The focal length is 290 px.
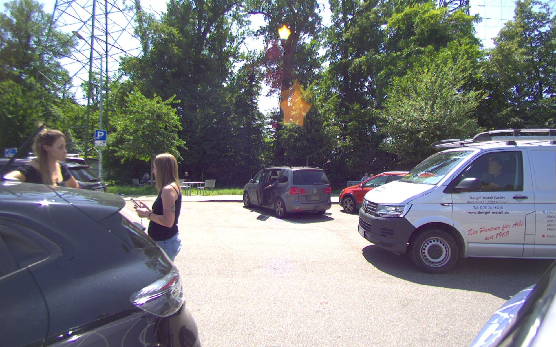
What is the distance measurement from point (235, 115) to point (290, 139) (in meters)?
11.1

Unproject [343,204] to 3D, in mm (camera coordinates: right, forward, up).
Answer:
(2528, 10593, -1206)

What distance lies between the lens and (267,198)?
10.1 m

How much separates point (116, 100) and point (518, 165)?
3066 cm

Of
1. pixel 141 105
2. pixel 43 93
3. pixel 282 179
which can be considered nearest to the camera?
pixel 282 179

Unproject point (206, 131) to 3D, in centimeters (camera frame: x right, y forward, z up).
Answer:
(-626, 2670, 344)

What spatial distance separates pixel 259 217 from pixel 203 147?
18610 millimetres

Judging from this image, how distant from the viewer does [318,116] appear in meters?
17.7

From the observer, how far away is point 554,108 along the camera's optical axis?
21.8 m

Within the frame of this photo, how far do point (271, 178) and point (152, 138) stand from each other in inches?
432

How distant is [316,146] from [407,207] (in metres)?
13.9

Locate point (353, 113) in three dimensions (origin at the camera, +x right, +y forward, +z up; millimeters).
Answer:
(7097, 25898, 4907)

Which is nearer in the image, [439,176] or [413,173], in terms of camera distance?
[439,176]

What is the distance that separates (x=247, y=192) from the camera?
37.9ft

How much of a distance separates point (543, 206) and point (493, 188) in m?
0.61

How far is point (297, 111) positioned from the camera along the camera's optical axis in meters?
18.4

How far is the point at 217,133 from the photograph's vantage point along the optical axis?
90.7ft

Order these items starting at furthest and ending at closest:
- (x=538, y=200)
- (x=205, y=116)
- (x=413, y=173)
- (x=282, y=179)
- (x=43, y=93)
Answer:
(x=43, y=93) → (x=205, y=116) → (x=282, y=179) → (x=413, y=173) → (x=538, y=200)

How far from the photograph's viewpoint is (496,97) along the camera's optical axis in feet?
69.7

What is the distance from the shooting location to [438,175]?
15.7 feet

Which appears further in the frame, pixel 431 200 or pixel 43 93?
pixel 43 93

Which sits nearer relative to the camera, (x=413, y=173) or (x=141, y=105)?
(x=413, y=173)

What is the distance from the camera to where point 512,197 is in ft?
13.6
